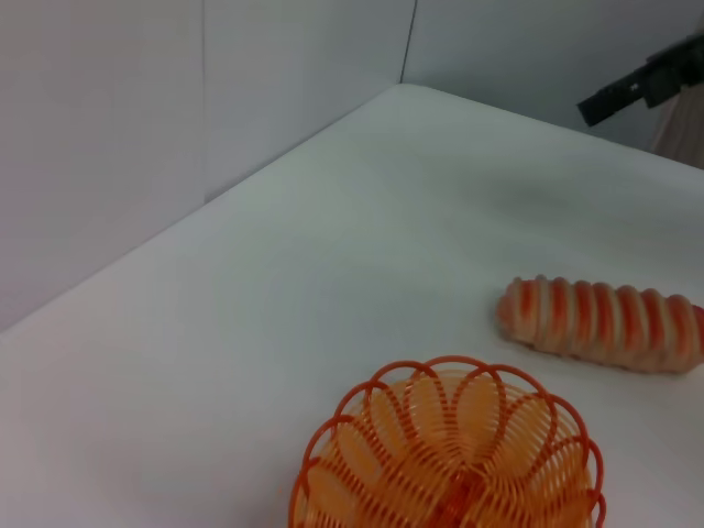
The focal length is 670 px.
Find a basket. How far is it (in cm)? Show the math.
Pixel: (451, 446)
Edge pixels: (309, 442), (593, 442)
Apparent size = 593 − 309 = 284 px
Real size ≈ 17.0 cm
Distance from the camera = focal length × real size / apparent size = 670 × 17.0 / 284 = 40.1 cm
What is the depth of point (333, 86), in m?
0.733
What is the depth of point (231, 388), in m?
0.426
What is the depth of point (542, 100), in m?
0.867
